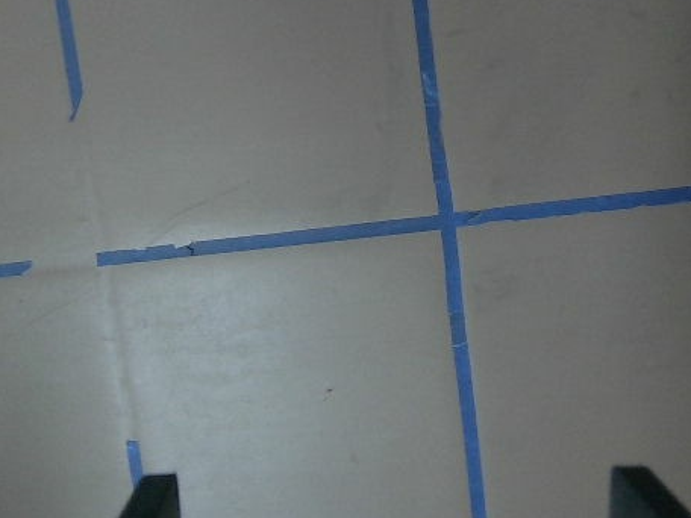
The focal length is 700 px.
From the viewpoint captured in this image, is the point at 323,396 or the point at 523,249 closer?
the point at 523,249

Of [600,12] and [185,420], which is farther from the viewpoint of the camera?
[185,420]

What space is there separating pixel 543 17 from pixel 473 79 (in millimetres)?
56

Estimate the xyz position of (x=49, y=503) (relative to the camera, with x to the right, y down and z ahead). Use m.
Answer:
(-0.226, 0.187, 0.542)

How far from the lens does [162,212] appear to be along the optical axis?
491 millimetres

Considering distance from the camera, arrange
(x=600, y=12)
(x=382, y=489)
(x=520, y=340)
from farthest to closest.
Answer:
(x=382, y=489) > (x=520, y=340) > (x=600, y=12)

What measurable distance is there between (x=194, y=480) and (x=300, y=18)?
1.103 ft

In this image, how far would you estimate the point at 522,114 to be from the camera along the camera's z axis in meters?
0.447

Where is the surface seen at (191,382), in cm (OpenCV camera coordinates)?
(-11.1, 8.9, 50.9)

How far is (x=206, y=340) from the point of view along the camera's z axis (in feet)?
1.647

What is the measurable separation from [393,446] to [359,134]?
0.216m

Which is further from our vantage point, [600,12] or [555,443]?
[555,443]

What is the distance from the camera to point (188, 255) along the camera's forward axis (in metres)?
0.494

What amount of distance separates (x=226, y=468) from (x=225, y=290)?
13.2 cm

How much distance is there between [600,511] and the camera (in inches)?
18.96

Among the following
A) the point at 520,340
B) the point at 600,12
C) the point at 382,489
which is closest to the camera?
the point at 600,12

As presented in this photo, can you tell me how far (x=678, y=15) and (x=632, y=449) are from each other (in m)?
0.278

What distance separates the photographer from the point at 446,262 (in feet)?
1.540

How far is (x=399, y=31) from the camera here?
1.473 feet

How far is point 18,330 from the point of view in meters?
0.522

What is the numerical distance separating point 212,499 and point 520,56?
37.6 centimetres

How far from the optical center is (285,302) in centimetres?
48.9

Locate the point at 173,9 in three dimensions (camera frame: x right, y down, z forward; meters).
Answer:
(-0.116, -0.168, 0.467)
